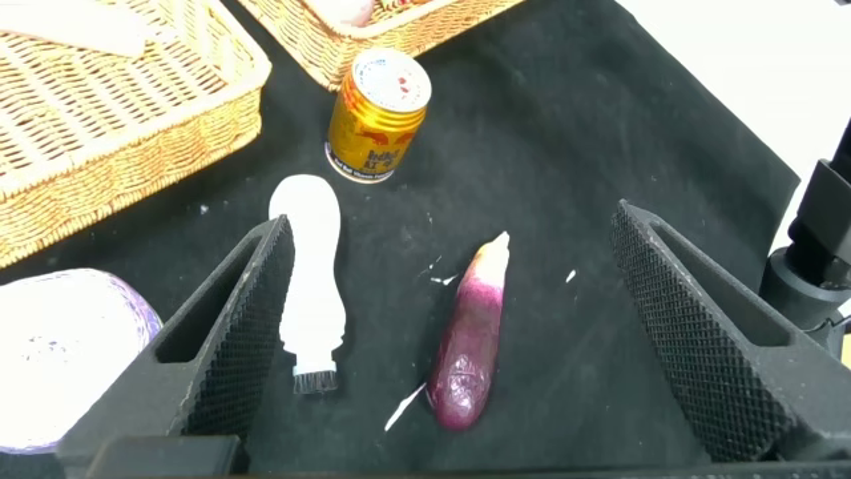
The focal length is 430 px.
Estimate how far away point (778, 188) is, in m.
0.616
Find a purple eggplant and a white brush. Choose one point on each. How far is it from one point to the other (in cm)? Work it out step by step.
Purple eggplant: at (474, 331), depth: about 29.3 cm
White brush: at (309, 288), depth: about 27.9 cm
Offset across the image: about 11.3 cm
Depth offset = 29.3 - 27.9 = 1.4 cm
Distance = sqrt(offset across the image^2 + depth offset^2) = sqrt(11.3^2 + 1.4^2) = 11.4 cm
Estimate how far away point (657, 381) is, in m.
0.380
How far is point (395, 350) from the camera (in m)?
0.303
